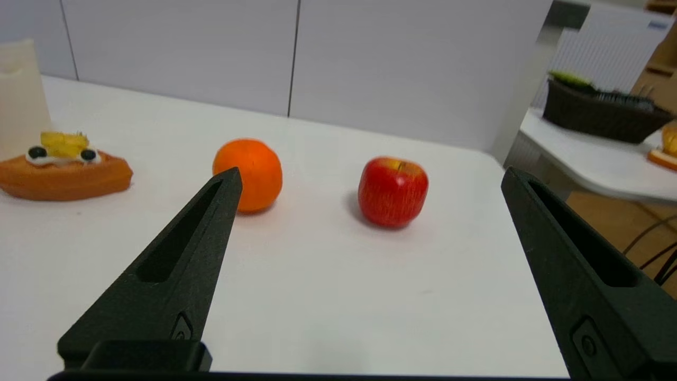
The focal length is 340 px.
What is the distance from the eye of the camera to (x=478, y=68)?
592mm

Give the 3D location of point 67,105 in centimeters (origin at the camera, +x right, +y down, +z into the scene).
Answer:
(-42.7, -13.6, 53.1)

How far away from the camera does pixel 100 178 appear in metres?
0.340

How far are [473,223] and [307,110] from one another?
0.368 metres

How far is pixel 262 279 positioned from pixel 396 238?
0.155 metres

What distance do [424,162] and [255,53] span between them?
0.350 metres

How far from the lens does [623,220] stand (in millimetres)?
2174

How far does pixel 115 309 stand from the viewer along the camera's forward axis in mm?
65

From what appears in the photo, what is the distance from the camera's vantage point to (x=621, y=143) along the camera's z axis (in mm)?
903

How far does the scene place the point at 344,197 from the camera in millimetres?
433

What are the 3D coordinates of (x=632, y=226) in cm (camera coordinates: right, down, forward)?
(182.4, 21.3, 212.6)

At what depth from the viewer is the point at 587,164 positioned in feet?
2.310

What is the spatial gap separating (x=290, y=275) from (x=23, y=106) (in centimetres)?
35.1

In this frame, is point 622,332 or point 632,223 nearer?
point 622,332

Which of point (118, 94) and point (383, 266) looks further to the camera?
point (118, 94)

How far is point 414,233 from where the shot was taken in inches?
15.48

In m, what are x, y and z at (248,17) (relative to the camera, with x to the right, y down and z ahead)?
(-0.155, -0.293, 0.570)

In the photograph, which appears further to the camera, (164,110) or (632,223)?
(632,223)

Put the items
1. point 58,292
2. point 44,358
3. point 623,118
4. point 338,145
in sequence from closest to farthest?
point 44,358 < point 58,292 < point 338,145 < point 623,118

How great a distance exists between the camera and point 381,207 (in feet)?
1.199

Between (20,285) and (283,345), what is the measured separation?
0.646ft

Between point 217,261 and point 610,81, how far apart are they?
1646 mm

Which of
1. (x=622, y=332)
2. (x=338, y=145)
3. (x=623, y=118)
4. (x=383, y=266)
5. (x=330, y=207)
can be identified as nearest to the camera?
(x=622, y=332)
